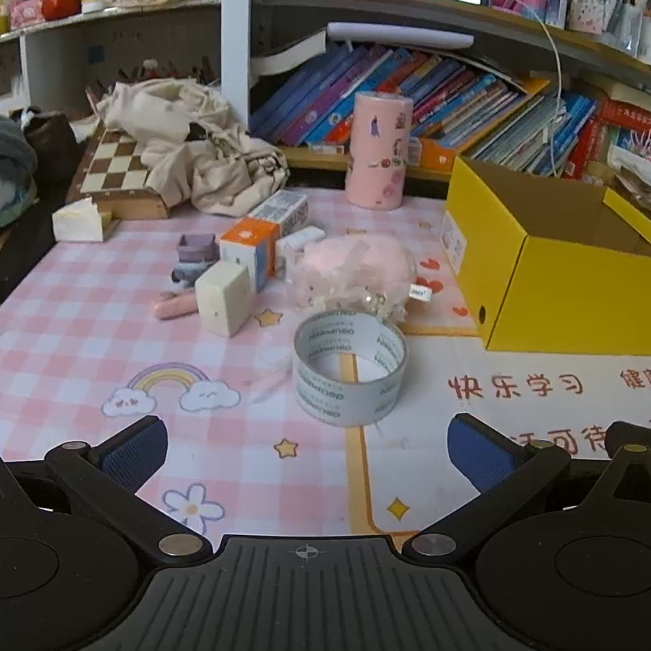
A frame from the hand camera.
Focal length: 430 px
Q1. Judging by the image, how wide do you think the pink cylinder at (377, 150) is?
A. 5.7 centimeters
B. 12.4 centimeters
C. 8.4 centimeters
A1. C

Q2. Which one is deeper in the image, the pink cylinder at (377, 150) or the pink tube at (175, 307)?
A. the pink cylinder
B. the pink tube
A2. A

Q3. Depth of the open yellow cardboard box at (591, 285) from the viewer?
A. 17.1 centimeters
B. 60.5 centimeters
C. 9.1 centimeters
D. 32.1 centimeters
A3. D

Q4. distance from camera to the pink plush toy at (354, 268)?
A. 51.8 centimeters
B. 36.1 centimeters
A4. B

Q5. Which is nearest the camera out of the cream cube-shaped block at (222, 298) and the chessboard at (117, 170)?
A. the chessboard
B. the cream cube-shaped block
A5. B

